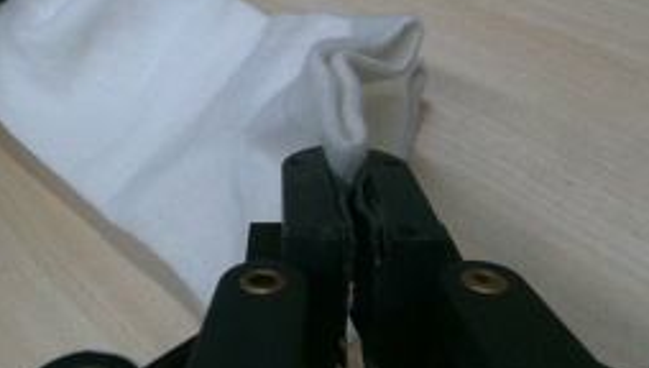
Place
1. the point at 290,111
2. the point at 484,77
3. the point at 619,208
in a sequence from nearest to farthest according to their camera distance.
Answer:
the point at 290,111
the point at 619,208
the point at 484,77

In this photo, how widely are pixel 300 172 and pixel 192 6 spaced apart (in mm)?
112

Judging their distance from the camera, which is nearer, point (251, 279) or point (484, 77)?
point (251, 279)

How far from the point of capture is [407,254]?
75mm

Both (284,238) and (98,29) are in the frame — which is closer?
(284,238)

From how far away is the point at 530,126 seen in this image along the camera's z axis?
6.03 inches

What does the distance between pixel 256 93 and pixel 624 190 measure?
100mm

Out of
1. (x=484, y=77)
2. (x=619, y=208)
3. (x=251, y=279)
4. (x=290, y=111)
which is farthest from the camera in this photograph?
(x=484, y=77)

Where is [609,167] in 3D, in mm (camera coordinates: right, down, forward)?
(72, -4, 145)

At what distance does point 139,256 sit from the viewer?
0.164 meters

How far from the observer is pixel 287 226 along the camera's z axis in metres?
0.078

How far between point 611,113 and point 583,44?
0.023 meters

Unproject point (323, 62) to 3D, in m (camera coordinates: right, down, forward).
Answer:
(0.000, -0.023, 0.104)

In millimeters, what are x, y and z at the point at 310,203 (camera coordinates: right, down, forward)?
(-2, 3, 85)

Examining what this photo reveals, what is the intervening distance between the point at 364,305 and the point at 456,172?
0.253 ft

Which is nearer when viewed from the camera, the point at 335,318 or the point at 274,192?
the point at 335,318

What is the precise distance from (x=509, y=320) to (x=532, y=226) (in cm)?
8.5

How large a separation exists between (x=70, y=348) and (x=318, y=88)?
0.112 metres

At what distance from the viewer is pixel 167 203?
15.9 cm

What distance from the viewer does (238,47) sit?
0.578 feet

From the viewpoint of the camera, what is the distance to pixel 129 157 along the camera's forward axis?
0.173 metres

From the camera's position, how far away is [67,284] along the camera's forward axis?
166 millimetres

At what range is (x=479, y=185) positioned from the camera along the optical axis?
150 mm
